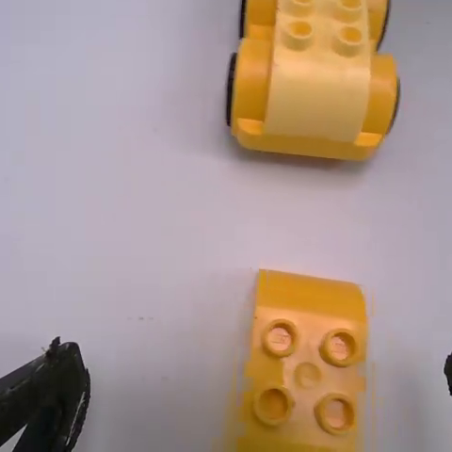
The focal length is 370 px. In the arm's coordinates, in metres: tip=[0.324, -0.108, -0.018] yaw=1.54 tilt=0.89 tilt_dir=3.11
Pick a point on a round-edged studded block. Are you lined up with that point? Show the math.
Round-edged studded block: pixel (308, 376)
Spot straight below the gripper: (261, 362)
Error right in the picture ~ 0.011 m
Error up in the picture ~ -0.003 m
Picture right, in the arm's axes = (cos(yaw), sin(yaw)) = (cos(1.54), sin(1.54)) = (0.031, 1.000)
Picture up, in the arm's axes = (-sin(yaw), cos(yaw)) = (-1.000, 0.031)
Move = error right * picture right + error up * picture up = 0.011 * (0.031, 1.000) + (-0.003) * (-1.000, 0.031) = (0.003, 0.011) m
Goal = tip + move = (0.324, -0.108) + (0.003, 0.011) = (0.327, -0.097) m
Length of the move = sqrt(0.003**2 + 0.011**2) = 0.011 m
Lined up (within 0.02 m)? 0.011 < 0.02, so yes
